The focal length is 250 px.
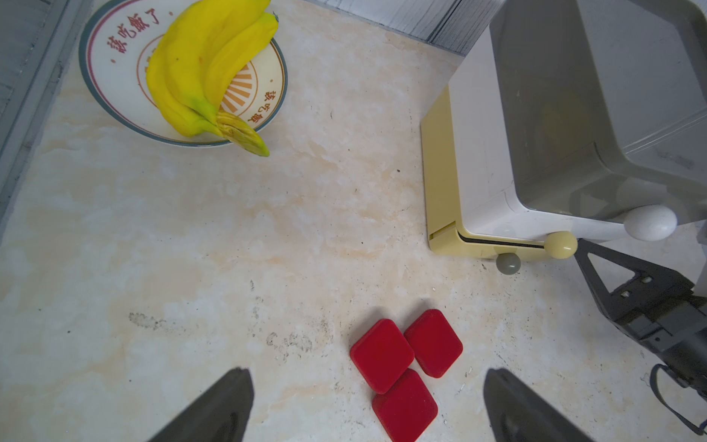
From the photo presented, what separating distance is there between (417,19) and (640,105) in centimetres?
36.8

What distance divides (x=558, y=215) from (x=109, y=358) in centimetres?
41.2

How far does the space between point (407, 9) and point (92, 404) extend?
599 millimetres

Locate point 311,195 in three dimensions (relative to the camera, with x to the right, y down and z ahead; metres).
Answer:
(-0.051, -0.028, 0.313)

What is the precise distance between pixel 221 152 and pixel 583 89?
331 mm

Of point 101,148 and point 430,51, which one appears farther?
point 430,51

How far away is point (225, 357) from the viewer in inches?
9.54

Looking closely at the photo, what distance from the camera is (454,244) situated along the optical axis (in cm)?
29.5

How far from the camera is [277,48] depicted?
33.4 centimetres

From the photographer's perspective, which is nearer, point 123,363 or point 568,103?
point 568,103

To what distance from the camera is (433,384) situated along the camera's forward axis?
0.942ft

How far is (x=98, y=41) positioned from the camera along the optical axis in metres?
0.282

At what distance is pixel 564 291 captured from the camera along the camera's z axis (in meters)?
0.380

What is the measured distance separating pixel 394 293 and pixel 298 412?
15.5 cm

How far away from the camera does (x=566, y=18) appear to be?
7.31 inches

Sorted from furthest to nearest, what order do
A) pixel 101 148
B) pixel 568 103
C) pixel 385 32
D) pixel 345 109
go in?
pixel 385 32 → pixel 345 109 → pixel 101 148 → pixel 568 103

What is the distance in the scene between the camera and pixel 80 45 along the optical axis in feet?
0.893

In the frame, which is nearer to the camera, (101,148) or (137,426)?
(137,426)

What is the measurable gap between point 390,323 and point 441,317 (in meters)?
0.064

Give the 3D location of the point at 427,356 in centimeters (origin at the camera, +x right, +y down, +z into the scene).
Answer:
(8.3, 14.3, 27.6)

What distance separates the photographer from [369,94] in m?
0.383

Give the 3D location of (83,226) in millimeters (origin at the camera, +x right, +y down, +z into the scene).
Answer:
(-251, 5, 243)

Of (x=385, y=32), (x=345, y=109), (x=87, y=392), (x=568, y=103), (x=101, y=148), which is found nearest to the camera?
(x=568, y=103)
